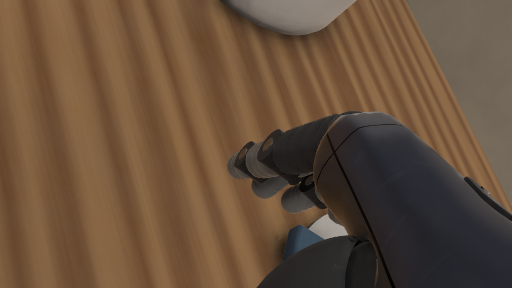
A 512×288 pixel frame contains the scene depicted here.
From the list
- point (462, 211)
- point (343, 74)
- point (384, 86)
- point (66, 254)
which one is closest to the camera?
point (462, 211)

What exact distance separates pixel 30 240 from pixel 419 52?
0.837m

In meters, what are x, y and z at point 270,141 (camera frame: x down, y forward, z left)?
(-0.001, 0.183, -0.006)

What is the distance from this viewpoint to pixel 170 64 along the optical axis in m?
0.511

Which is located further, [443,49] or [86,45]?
[443,49]

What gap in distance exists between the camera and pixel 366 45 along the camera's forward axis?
0.820m

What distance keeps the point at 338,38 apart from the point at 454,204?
70.9cm

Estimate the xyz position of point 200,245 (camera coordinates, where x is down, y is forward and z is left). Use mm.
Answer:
(97, 435, 53)

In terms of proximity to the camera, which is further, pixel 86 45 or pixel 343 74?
pixel 343 74

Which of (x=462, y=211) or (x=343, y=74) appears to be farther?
(x=343, y=74)

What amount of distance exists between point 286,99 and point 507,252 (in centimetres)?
54.0

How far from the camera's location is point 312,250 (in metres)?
0.104

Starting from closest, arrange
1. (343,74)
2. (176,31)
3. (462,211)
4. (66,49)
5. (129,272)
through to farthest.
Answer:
(462,211)
(129,272)
(66,49)
(176,31)
(343,74)

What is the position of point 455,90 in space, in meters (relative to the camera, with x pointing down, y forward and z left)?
(-0.305, 2.591, -1.136)

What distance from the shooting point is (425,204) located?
3.68 inches

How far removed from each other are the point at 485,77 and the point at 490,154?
1.377 feet

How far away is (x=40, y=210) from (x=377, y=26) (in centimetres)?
71.8

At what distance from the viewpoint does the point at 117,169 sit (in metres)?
0.416

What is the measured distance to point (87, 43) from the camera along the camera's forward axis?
45.5 cm

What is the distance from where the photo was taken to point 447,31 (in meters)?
2.595

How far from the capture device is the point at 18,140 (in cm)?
37.3

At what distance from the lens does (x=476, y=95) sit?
2.509 meters
